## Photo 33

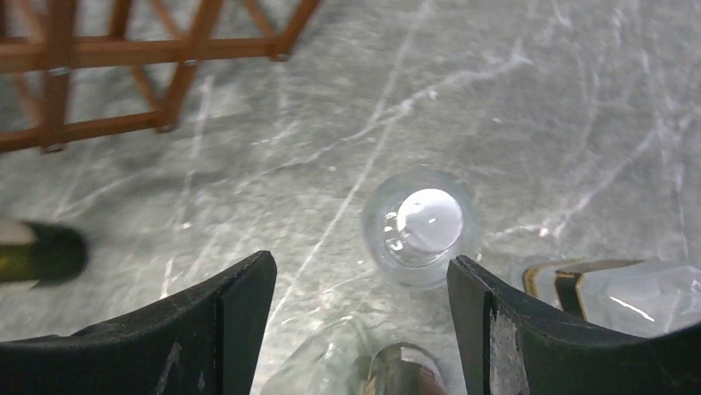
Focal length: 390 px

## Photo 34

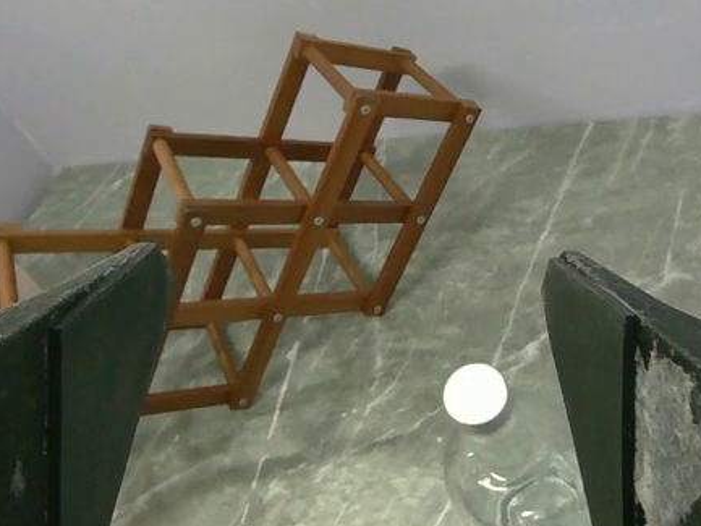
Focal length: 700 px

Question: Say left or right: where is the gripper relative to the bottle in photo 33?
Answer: right

